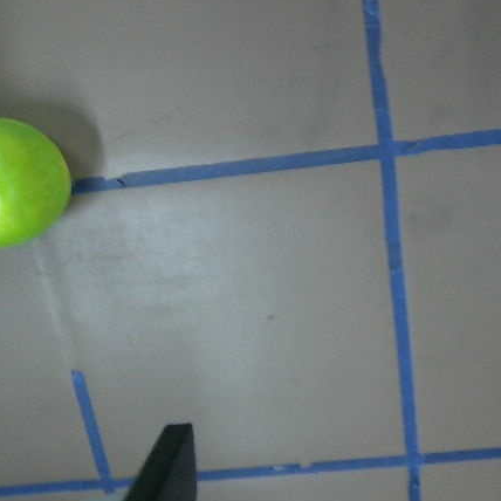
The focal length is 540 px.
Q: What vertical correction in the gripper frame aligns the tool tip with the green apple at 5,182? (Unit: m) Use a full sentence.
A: For the arm to point straight at the green apple at 5,182, its up/down shift in the end effector's frame is 0.072m up.
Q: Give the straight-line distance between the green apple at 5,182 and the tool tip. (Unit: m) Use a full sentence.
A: The Euclidean distance from the gripper fingertips to the green apple at 5,182 is 0.258m.
